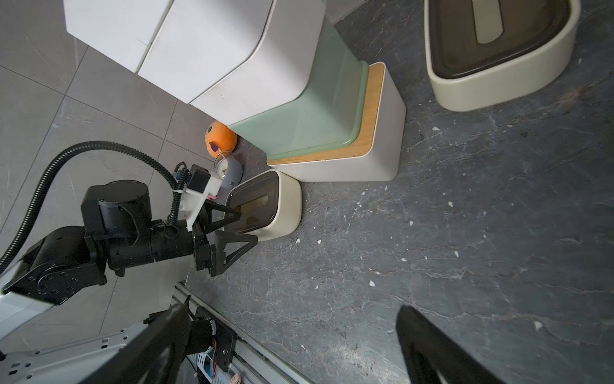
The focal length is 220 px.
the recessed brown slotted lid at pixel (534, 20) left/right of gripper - Right.
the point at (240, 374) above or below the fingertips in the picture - Below.
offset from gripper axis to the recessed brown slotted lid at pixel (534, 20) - 22.9 centimetres right; 13.3 centimetres up.
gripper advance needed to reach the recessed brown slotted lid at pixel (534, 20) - 19.5 centimetres.
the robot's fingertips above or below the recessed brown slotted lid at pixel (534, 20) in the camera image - Below.
